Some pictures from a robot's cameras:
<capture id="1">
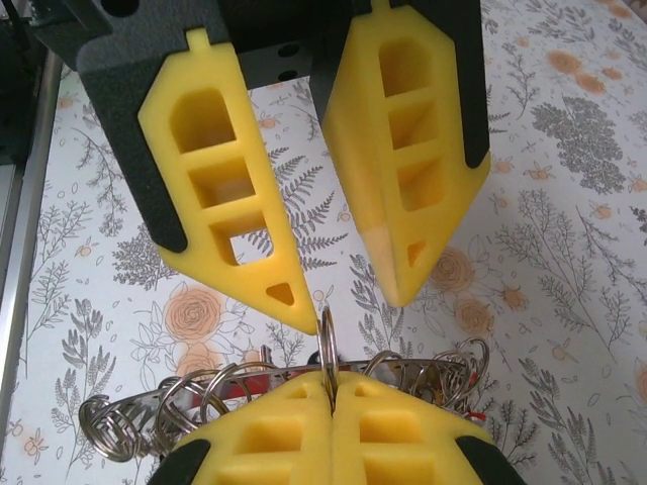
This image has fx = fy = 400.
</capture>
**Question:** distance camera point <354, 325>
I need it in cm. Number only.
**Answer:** 28.4

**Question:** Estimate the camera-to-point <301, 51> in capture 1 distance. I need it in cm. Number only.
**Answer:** 11.5

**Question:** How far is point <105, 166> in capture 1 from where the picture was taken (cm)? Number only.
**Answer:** 33.9

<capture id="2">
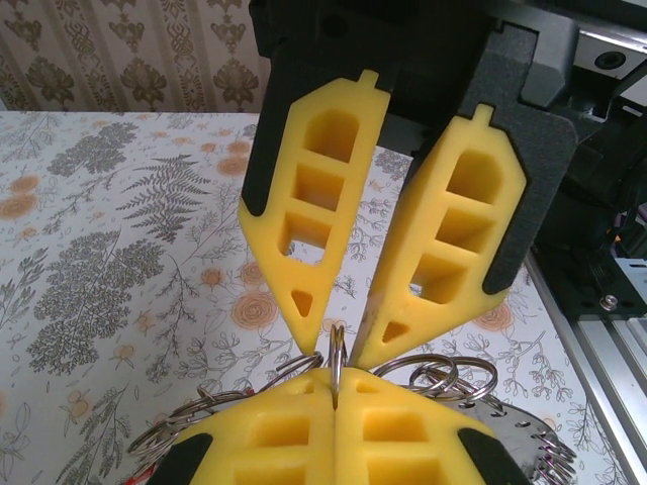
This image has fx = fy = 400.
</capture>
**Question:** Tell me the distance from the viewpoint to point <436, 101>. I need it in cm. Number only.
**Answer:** 11.2

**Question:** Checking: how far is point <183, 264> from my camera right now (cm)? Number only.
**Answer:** 37.3

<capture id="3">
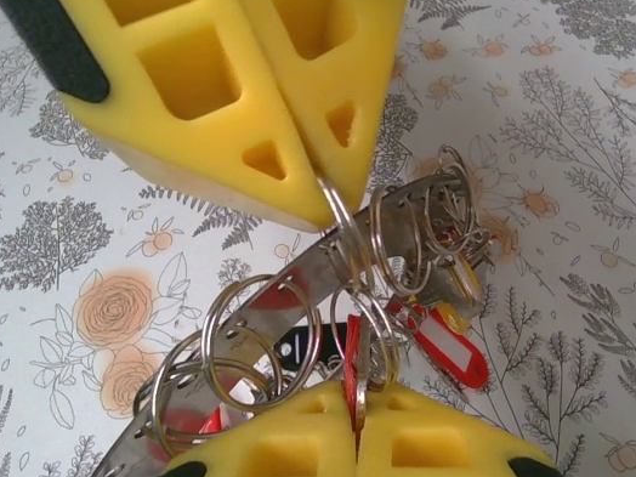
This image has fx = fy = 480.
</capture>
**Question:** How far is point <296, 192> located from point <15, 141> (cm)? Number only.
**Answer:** 31.2

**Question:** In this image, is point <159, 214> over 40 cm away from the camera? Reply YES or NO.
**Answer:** NO

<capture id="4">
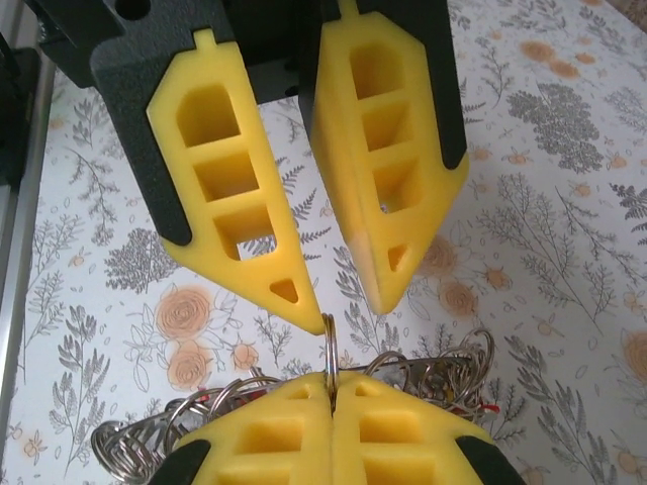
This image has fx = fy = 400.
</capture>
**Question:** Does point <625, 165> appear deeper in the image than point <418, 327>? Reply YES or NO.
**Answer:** YES

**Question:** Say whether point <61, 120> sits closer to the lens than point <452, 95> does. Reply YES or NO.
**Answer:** NO

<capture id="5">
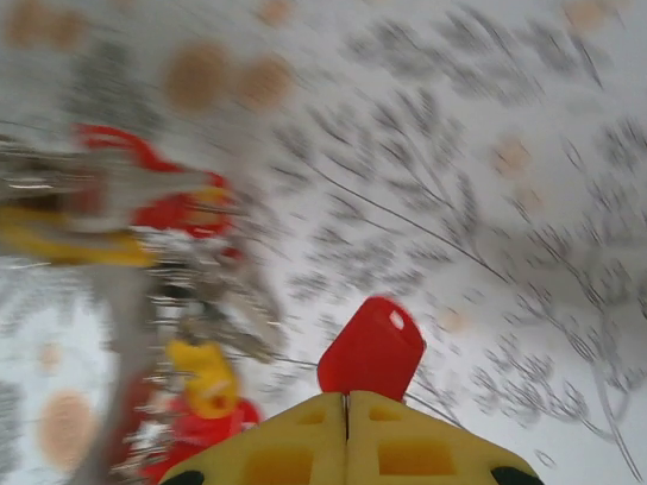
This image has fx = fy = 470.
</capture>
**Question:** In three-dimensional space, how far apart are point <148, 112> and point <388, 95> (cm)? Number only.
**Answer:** 13.1

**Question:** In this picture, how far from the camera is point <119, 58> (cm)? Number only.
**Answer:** 26.1

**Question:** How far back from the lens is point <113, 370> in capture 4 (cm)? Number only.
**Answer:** 26.6

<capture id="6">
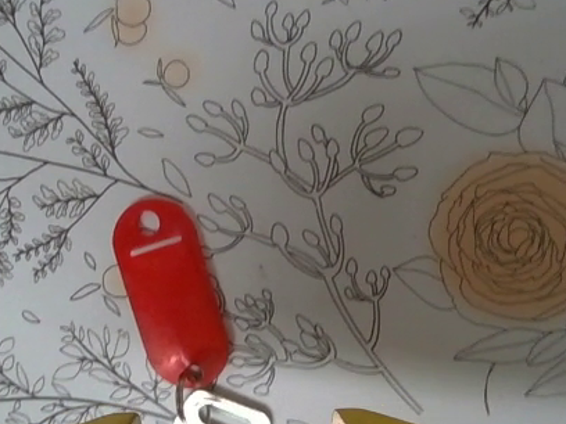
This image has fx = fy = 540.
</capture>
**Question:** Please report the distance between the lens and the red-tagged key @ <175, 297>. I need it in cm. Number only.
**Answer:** 13.4

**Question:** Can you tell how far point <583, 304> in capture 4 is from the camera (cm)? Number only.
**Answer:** 29.7

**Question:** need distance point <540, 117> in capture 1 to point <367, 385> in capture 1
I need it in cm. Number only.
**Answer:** 41.9

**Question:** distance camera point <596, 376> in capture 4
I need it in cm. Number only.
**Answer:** 26.9

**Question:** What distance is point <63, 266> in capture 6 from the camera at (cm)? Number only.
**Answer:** 13.9

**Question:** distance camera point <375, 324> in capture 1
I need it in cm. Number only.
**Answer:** 28.5

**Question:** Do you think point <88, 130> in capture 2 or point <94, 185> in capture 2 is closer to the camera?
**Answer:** point <94, 185> in capture 2

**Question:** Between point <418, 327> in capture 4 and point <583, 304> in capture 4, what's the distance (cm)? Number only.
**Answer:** 13.0

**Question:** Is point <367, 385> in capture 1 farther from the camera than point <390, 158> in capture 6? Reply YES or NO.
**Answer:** NO

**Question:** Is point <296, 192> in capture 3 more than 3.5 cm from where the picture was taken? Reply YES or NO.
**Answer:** YES

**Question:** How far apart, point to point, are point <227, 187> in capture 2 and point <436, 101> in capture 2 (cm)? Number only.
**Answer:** 37.4

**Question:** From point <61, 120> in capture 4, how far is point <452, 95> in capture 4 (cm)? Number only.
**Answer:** 43.6

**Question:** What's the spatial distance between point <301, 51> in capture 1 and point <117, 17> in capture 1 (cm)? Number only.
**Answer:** 5.8

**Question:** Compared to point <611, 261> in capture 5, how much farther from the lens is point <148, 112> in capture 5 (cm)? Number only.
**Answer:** 8.9

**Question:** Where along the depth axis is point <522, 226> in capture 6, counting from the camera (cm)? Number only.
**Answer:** 12.7

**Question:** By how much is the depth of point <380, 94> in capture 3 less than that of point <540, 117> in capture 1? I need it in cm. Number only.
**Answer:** 33.5

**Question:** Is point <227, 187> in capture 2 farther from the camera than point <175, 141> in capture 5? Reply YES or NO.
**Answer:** YES

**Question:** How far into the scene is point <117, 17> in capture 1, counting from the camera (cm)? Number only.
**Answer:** 6.8

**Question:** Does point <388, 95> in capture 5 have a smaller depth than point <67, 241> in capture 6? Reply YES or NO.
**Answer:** NO

